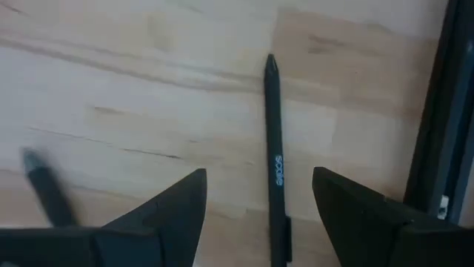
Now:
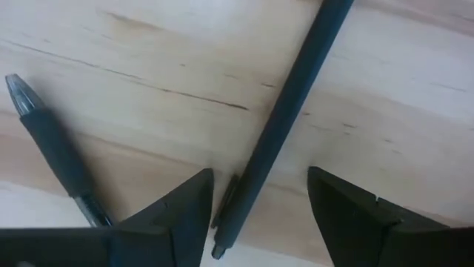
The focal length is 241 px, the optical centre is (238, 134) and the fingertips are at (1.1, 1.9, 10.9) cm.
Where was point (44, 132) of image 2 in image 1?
[41, 182]
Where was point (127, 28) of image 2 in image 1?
[101, 113]
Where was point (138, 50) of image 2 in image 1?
[107, 125]
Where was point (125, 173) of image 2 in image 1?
[94, 211]
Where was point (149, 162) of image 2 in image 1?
[114, 200]
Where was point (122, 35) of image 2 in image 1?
[98, 117]
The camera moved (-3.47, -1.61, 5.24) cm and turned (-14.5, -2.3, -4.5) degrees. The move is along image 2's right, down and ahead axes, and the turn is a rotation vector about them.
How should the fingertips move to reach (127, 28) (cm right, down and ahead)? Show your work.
In image 1: (101, 113)
Lens distortion: small
Corrected for the turn = (101, 113) rotated by (14.5, 2.3, 4.5) degrees = (110, 39)
Parallax in x = 110 − 127 = -17 px
Pixels from centre = 110 − 238 = -128 px
Depth = (focal length × move right − pixels from centre × move ahead) ÷ parallax = (241 × (-3.47) − (-128) × 5.24) ÷ (-17) = (-836.27 − (-670.72)) ÷ (-17) = -165.55 ÷ (-17) = 9.7 cm
Right of the camera = (x − centre x) × depth ÷ focal length = (127 − 238) × 9.7 ÷ 241 = -4.5 cm
Down from the camera = (y − centre y) × depth ÷ focal length = (28 − 134) × 9.7 ÷ 241 = -4.3 cm
Offset = (right, down, depth) − fingertips = (-4.5, -4.3, 9.7) − (1.1, 1.9, 10.9) = (-5.6, -6.2, -1.2) cm
Between the fingers? no
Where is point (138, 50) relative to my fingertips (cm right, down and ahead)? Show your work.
In image 1: (107, 125)
Lens distortion: small
Corrected for the turn = (107, 125) rotated by (14.5, 2.3, 4.5) degrees = (117, 52)
Parallax in x = 117 − 138 = -21 px
Pixels from centre = 117 − 238 = -121 px
Depth = (focal length × move right − pixels from centre × move ahead) ÷ parallax = (241 × (-3.47) − (-121) × 5.24) ÷ (-21) = (-836.27 − (-634.04)) ÷ (-21) = -202.23 ÷ (-21) = 9.6 cm
Right of the camera = (x − centre x) × depth ÷ focal length = (138 − 238) × 9.6 ÷ 241 = -4.0 cm
Down from the camera = (y − centre y) × depth ÷ focal length = (50 − 134) × 9.6 ÷ 241 = -3.3 cm
Offset = (right, down, depth) − fingertips = (-4.0, -3.3, 9.6) − (1.1, 1.9, 10.9) = (-5.1, -5.2, -1.3) cm
Between the fingers? no
